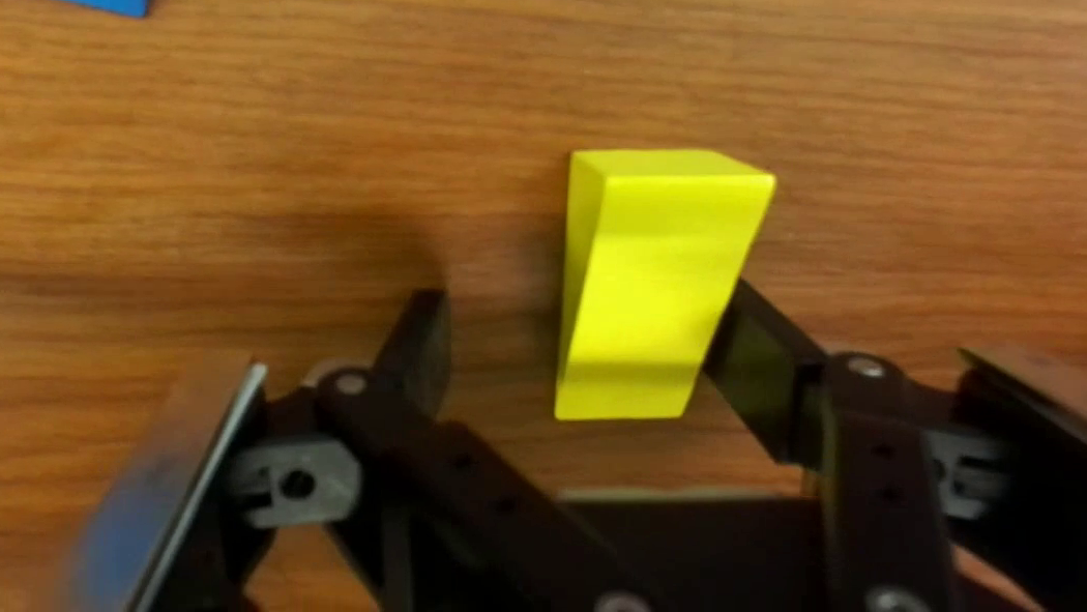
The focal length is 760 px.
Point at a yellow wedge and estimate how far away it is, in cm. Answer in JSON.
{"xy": [658, 291], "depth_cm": 15.1}
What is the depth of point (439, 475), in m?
0.09
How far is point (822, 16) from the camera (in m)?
0.16
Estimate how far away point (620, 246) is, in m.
0.15
